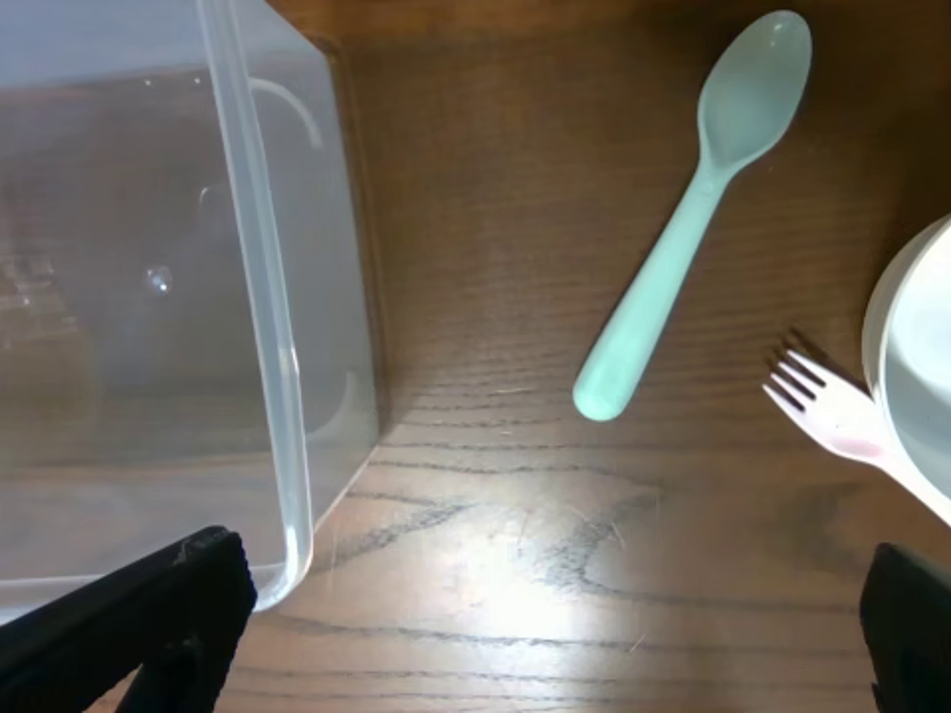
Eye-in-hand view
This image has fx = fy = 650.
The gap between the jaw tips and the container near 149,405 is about 24.9 cm.
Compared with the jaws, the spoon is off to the right.
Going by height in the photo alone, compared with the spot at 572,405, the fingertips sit lower.
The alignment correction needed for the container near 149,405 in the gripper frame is 17.2 cm left and 6.3 cm down.
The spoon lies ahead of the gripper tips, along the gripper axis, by 17.2 cm.
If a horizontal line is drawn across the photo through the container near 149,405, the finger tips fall below it.
